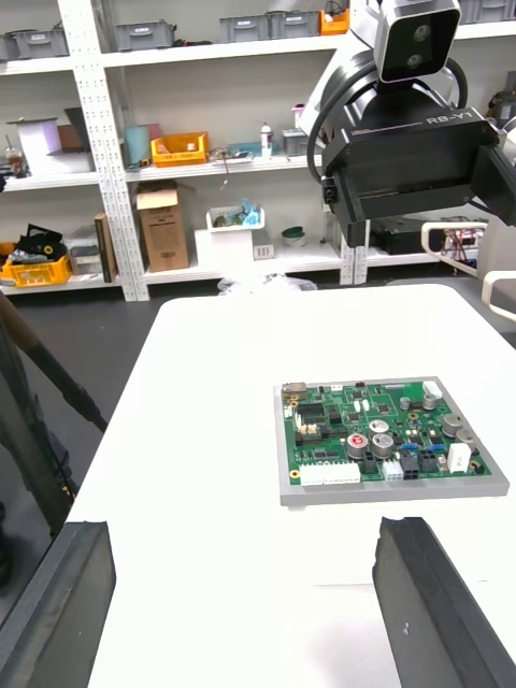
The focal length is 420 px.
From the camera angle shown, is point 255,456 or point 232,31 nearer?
point 255,456

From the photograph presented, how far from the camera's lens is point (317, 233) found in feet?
9.570

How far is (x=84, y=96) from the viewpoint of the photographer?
2127mm

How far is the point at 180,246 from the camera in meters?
2.618

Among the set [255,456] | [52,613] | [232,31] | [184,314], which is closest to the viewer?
[52,613]

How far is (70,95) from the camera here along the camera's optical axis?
237.6cm

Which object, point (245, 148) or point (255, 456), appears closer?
point (255, 456)

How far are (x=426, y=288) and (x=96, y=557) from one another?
1.096 m

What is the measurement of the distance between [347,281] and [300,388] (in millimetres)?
2375

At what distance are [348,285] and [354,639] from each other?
2509 millimetres

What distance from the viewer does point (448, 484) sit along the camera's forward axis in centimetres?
36.1

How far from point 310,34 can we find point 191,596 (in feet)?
8.051

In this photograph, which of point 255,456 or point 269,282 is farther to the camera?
point 269,282

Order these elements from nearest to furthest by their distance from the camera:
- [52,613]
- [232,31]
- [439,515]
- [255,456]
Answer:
[52,613]
[439,515]
[255,456]
[232,31]

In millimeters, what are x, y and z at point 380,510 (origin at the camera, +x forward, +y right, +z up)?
(380, 114, -152)

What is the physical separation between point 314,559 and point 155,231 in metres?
2.416

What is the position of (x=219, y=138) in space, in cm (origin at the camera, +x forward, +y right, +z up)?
(259.9, -21.4, 126.7)

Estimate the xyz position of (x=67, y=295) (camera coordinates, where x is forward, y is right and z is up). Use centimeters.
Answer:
(292.1, -130.1, 33.0)

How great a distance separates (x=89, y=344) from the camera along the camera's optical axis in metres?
2.295

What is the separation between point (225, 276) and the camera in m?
2.674

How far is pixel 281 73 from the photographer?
2.431 meters

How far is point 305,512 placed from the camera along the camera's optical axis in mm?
387

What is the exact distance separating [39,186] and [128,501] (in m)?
2.356
